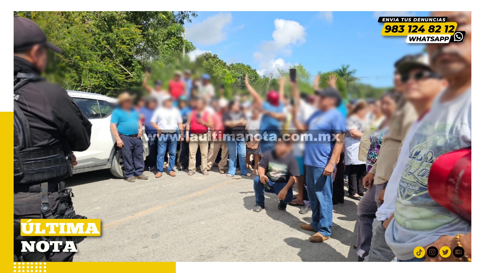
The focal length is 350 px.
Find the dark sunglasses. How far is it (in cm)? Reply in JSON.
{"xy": [419, 76], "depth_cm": 123.9}
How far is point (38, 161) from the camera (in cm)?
164.0
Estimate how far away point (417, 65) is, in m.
1.253
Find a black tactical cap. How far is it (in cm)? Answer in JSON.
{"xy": [29, 35], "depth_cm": 159.5}
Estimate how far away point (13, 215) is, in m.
1.609
